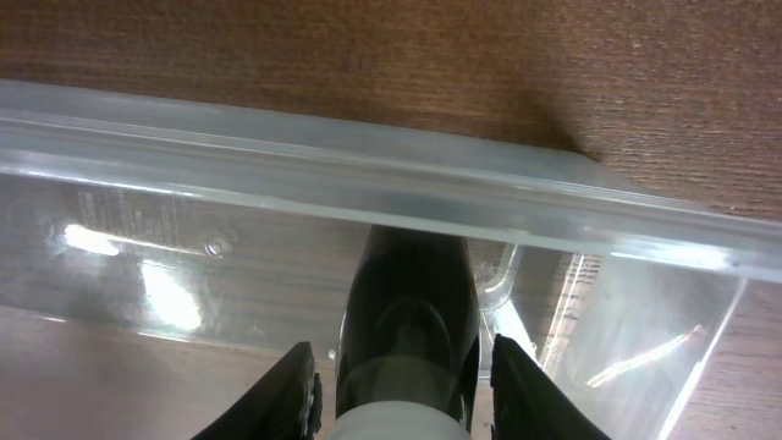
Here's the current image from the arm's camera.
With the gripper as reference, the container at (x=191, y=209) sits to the left.
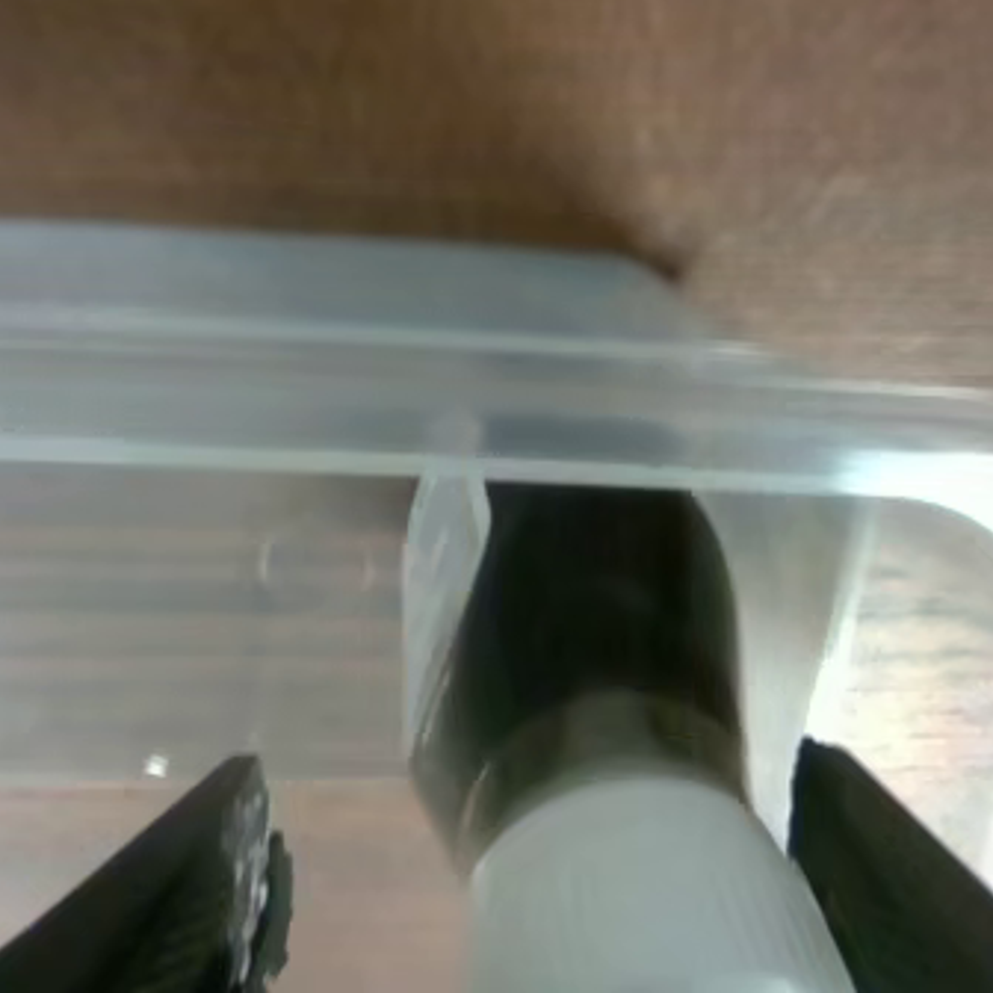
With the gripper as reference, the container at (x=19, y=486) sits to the left.
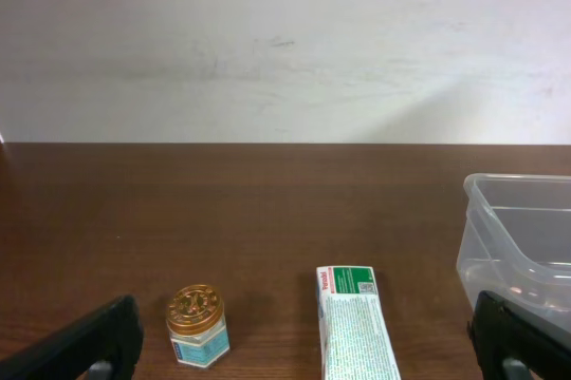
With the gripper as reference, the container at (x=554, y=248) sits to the right.
